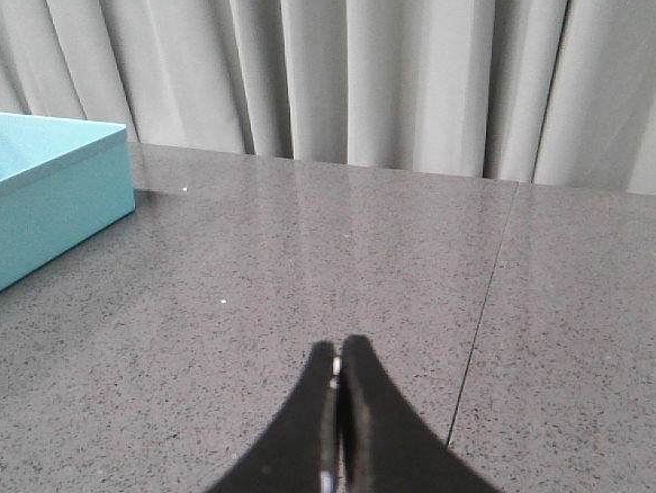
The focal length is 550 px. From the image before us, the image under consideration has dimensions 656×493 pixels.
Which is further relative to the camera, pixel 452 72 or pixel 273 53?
pixel 273 53

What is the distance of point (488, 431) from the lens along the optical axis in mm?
354

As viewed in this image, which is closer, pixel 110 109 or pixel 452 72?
pixel 452 72

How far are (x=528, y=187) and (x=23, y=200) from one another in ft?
1.789

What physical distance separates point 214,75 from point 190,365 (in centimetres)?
49.1

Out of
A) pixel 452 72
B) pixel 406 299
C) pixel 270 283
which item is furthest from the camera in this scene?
pixel 452 72

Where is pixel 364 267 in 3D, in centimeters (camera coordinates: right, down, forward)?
(3.5, 2.0, 53.1)

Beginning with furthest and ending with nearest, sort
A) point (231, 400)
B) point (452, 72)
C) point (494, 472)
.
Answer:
point (452, 72) > point (231, 400) > point (494, 472)

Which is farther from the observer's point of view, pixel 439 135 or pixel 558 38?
pixel 439 135

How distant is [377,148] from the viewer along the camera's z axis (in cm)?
74.8

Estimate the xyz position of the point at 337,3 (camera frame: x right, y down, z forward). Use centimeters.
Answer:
(1.2, -31.2, 70.8)

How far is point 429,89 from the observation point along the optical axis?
2.247 feet

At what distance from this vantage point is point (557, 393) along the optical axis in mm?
379

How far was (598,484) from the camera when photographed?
31.8 cm

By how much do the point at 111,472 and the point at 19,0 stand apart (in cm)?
76.2

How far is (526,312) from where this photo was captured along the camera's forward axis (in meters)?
0.457

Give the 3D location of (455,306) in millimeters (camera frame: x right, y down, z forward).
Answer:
(107, 51, 469)

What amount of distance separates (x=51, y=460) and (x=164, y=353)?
0.106 meters

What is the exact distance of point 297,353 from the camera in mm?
427

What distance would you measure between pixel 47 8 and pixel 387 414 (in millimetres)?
941

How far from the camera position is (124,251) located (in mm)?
581

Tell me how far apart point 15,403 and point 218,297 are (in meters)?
0.170

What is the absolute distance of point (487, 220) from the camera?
0.599m
